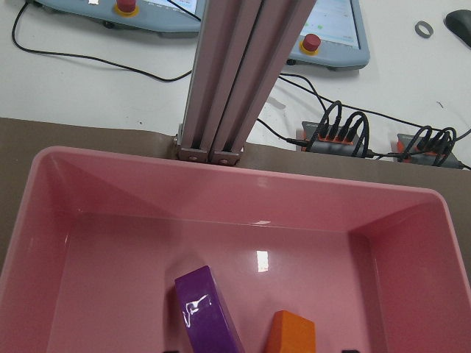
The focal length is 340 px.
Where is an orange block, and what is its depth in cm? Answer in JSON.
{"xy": [291, 332], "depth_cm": 28.0}
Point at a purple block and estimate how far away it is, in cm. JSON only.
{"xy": [211, 331], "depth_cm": 25.9}
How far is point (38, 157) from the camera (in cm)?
22.3
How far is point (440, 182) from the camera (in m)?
0.439
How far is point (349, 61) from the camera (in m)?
0.612
